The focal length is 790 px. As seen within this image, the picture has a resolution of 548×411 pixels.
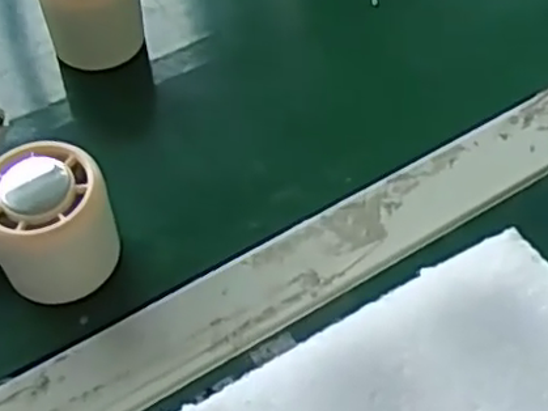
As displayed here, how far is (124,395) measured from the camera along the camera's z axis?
1.103ft

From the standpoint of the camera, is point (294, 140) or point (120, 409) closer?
point (120, 409)

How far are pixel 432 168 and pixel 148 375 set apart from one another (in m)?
0.18

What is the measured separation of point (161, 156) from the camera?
0.42 meters

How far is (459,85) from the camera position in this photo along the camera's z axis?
1.469 feet

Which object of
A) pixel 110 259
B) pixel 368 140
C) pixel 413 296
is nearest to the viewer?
pixel 413 296

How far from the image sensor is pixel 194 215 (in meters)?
0.40

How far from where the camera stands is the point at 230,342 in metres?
0.35

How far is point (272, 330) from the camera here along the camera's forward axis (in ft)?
1.16

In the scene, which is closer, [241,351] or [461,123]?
[241,351]

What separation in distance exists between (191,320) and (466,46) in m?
0.24

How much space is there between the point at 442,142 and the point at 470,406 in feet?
0.52

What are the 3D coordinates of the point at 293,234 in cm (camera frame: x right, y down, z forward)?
(0.9, 1.4, 38.1)

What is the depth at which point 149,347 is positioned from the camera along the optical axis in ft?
1.14

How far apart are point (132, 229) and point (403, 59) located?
18.9 centimetres

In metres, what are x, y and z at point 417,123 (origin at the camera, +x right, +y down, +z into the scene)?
(0.078, -0.044, 0.426)

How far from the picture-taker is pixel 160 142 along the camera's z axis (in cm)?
42.6

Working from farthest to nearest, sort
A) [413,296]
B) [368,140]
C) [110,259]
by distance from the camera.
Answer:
1. [368,140]
2. [110,259]
3. [413,296]

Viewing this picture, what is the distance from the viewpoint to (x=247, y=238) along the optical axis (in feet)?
1.28

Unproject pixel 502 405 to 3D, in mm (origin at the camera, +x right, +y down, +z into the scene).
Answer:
(87, 76, 309)

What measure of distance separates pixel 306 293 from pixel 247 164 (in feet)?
0.28

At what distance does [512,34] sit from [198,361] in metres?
0.28
